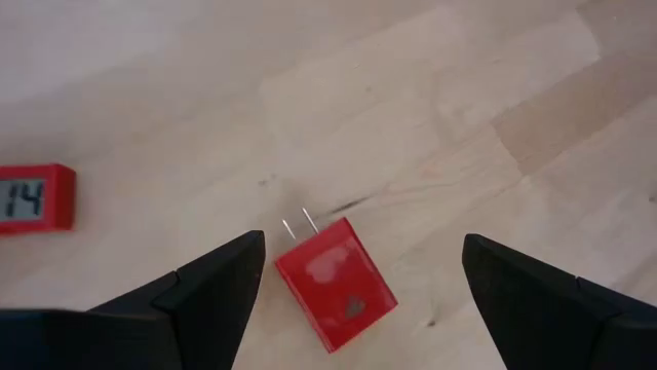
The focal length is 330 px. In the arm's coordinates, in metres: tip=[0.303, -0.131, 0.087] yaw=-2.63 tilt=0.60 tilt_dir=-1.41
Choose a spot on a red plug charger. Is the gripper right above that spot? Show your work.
Red plug charger: pixel (334, 285)
Spot straight below the gripper: (322, 251)
Error right in the picture ≈ 0.005 m
Error up in the picture ≈ -0.017 m
Picture right, in the arm's axes = (cos(yaw), sin(yaw)) = (cos(-2.63), sin(-2.63)) = (-0.872, -0.490)
Picture up, in the arm's axes = (-sin(yaw), cos(yaw)) = (0.490, -0.872)
Move = error right × picture right + error up × picture up = 0.005 × (-0.872, -0.490) + (-0.017) × (0.490, -0.872) = (-0.013, 0.012) m
New position = tip + move = (0.303, -0.131) + (-0.013, 0.012) = (0.290, -0.119) m
Length of the move = √((-0.013)² + 0.012²) = 0.018 m
Lined up (within 0.02 m)? 0.018 < 0.02, so yes
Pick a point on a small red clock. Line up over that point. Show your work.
Small red clock: pixel (37, 198)
Spot straight below the gripper: (322, 251)
Error right in the picture ≈ -0.146 m
Error up in the picture ≈ 0.027 m
Picture right, in the arm's axes = (cos(yaw), sin(yaw)) = (cos(-2.63), sin(-2.63)) = (-0.872, -0.490)
Picture up, in the arm's axes = (-sin(yaw), cos(yaw)) = (0.490, -0.872)
Move = error right × picture right + error up × picture up = -0.146 × (-0.872, -0.490) + 0.027 × (0.490, -0.872) = (0.141, 0.048) m
New position = tip + move = (0.303, -0.131) + (0.141, 0.048) = (0.444, -0.083) m
Length of the move = √(0.141² + 0.048²) = 0.149 m
Lined up already (within 0.02 m)? 0.149 ≥ 0.02, so no
